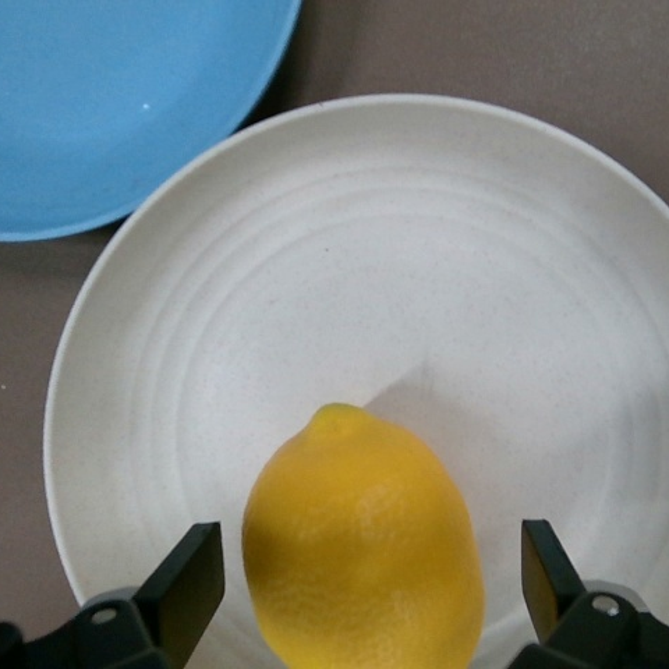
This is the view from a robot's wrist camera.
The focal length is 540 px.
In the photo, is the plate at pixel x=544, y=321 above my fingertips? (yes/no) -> Yes.
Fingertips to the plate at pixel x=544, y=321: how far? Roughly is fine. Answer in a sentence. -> From the fingertips, the distance to the plate at pixel x=544, y=321 comes to 9 cm.
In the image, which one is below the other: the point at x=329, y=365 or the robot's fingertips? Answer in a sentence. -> The robot's fingertips appear below the point at x=329, y=365 in the image.
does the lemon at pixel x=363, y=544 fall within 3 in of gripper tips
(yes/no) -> yes
